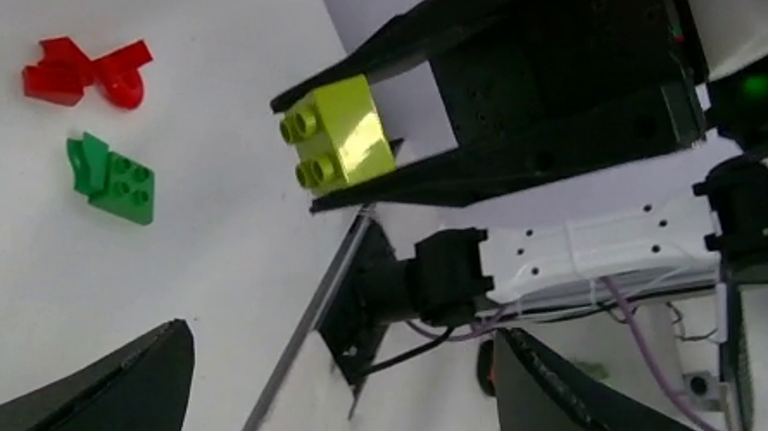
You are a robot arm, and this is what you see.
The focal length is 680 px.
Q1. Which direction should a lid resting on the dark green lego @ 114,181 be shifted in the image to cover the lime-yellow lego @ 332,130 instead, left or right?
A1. right

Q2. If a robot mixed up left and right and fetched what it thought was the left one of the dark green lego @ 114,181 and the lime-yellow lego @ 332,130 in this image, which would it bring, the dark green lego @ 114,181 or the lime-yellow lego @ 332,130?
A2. the lime-yellow lego

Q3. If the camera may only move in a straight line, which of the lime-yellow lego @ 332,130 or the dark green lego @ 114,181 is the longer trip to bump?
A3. the dark green lego

